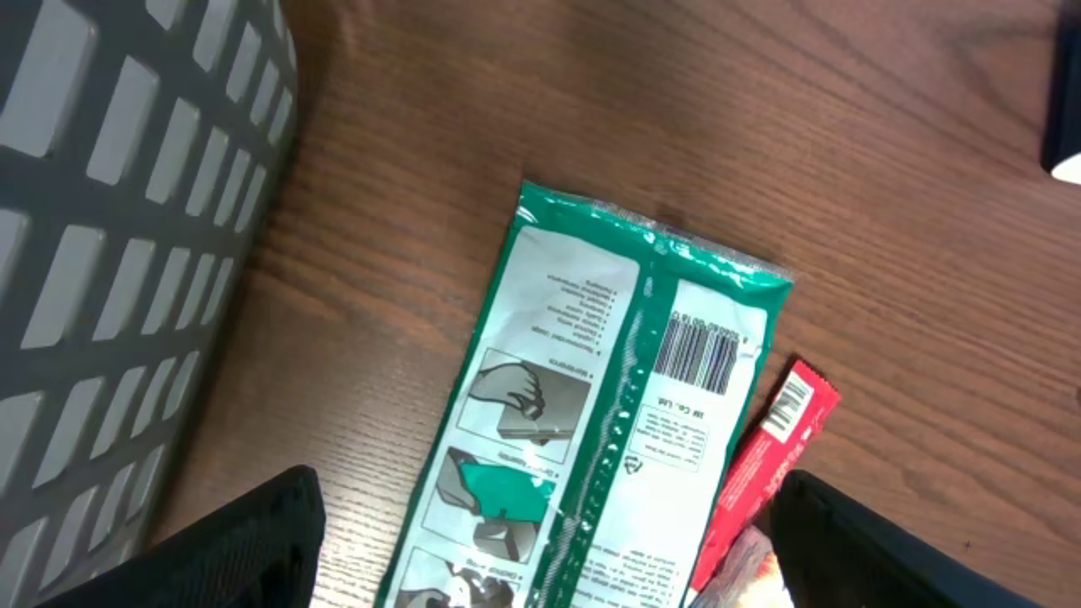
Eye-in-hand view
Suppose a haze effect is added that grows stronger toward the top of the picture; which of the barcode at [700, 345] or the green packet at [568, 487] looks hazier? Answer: the barcode
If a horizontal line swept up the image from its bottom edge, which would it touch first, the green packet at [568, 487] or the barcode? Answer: the green packet
